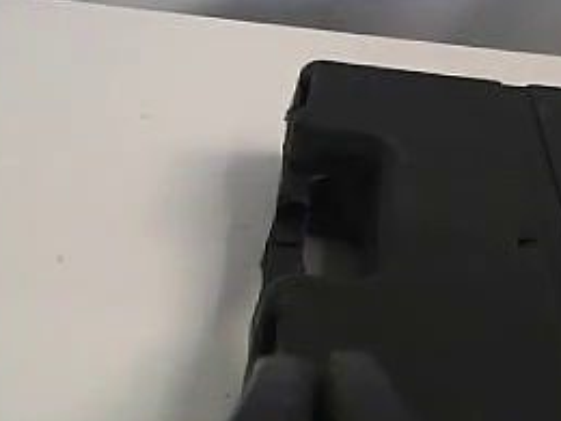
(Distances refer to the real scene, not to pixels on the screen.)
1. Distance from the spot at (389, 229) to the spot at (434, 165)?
5.7 centimeters
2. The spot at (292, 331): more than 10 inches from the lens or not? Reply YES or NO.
YES
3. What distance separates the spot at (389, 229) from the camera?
38.9 centimeters
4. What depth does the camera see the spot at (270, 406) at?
10.1 centimeters
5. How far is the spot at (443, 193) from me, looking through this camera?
41.6 centimeters
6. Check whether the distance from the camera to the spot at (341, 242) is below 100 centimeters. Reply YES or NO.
YES
